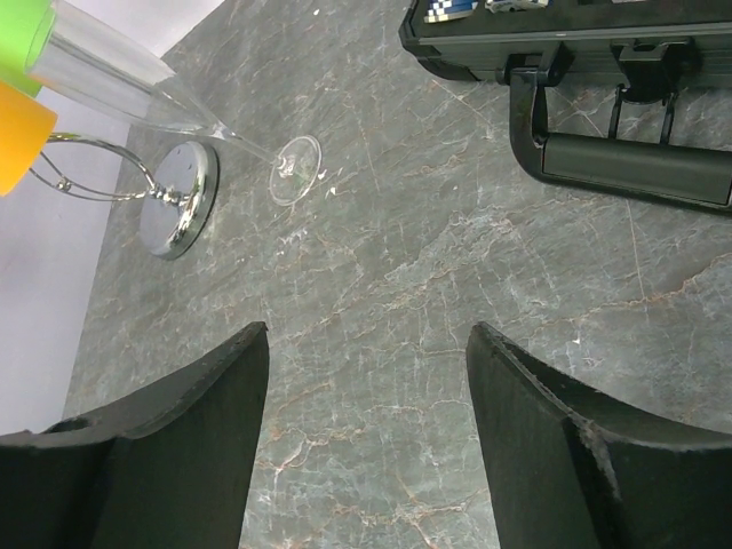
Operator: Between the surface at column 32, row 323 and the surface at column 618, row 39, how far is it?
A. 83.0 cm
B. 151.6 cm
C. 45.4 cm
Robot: A
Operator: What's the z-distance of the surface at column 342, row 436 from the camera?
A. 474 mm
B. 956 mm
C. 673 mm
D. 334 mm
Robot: D
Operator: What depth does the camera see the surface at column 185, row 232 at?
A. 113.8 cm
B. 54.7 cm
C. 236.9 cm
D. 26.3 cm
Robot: B
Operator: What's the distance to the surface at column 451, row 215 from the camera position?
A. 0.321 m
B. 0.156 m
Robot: A
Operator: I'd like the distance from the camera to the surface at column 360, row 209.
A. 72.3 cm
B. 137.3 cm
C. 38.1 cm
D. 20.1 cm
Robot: C
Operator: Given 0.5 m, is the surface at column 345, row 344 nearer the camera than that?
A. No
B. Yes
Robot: B
